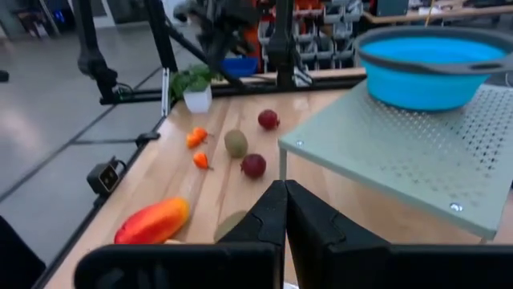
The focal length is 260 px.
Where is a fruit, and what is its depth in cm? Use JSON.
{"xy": [236, 141], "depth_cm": 55.3}
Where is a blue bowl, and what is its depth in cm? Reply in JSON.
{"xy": [428, 64], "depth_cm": 30.0}
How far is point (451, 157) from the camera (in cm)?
28.4
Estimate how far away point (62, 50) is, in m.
5.364
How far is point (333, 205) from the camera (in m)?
0.439
